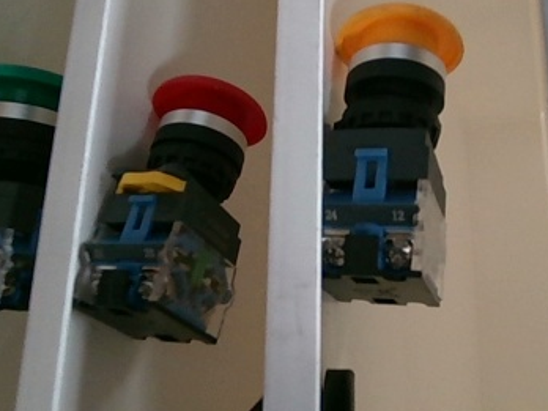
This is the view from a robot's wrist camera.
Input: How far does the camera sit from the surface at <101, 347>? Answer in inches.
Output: 6.8
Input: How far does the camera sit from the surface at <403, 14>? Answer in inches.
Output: 6.5
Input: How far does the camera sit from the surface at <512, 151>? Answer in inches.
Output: 11.8
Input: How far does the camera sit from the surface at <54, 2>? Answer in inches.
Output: 9.7
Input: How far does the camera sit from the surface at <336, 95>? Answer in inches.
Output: 6.7
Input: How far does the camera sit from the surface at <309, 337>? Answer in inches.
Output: 5.1
